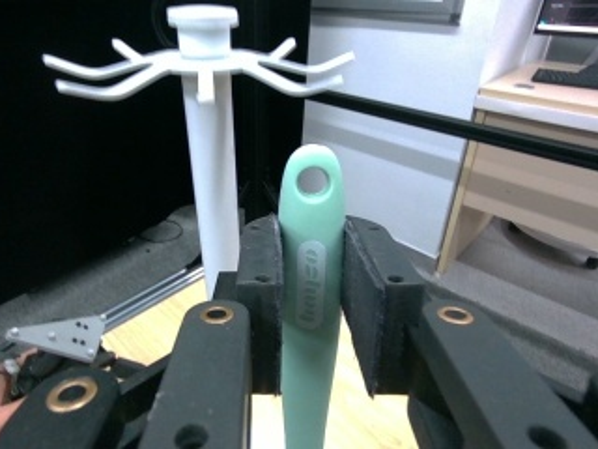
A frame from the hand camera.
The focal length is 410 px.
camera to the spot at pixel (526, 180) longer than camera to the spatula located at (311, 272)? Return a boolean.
true

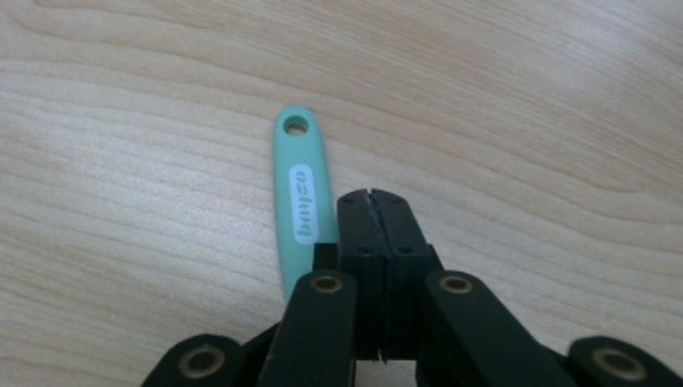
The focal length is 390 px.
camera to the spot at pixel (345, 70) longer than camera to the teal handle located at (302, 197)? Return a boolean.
true

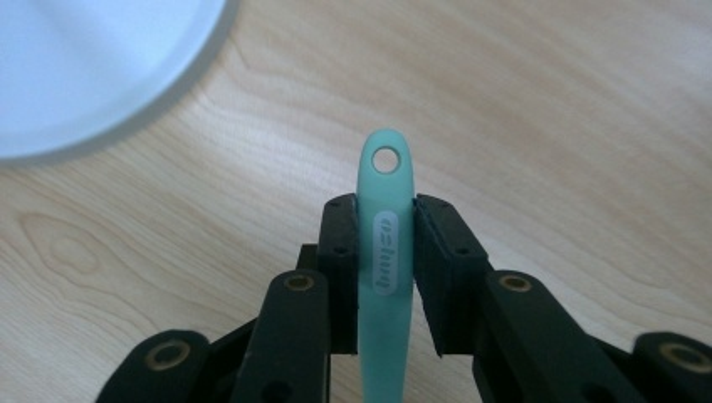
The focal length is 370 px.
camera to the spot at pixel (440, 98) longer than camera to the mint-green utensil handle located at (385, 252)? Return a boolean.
true

